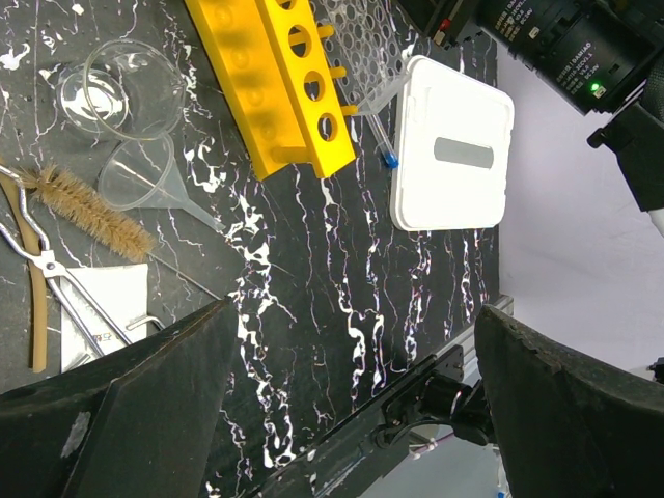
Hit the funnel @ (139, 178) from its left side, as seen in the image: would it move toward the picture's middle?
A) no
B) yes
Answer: B)
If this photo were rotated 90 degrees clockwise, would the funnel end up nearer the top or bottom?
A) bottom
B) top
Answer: B)
